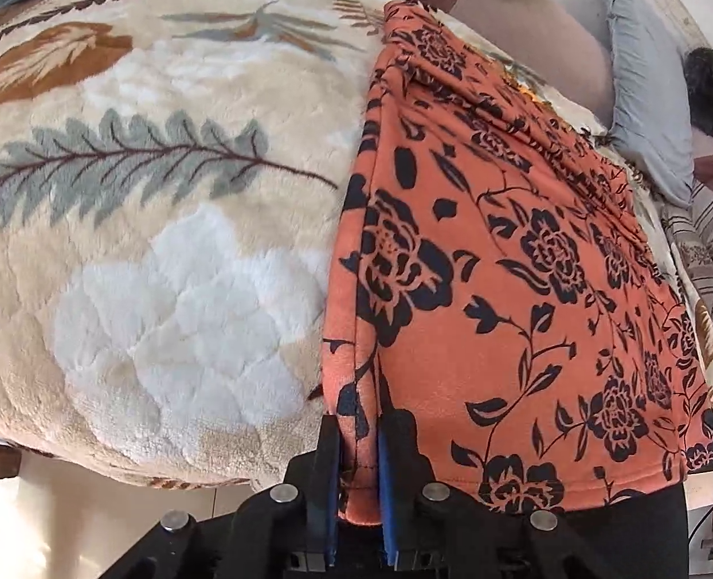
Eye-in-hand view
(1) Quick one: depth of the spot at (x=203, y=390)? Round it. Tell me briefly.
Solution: 11 cm or so.
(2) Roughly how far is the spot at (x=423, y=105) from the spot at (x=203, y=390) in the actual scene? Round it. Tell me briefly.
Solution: Approximately 24 cm.
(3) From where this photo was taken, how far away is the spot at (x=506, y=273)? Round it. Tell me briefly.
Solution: 18 cm.
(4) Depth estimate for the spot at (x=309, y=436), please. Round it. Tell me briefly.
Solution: 13 cm.
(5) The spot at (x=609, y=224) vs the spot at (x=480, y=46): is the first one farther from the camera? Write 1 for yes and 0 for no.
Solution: 0
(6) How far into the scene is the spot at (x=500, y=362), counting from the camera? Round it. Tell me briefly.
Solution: Estimated at 16 cm.
